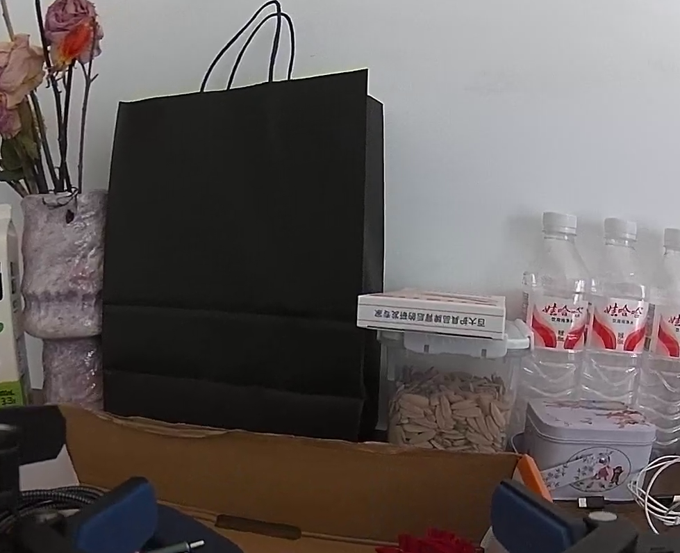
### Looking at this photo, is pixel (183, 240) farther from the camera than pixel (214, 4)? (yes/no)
No.

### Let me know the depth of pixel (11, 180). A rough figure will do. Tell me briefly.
18 inches or so.

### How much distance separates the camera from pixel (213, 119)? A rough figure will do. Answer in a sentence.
That's 17 inches.

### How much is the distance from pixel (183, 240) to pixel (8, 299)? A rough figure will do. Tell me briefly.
Straight line: 8 inches.

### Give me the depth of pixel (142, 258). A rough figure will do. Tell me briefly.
Roughly 18 inches.

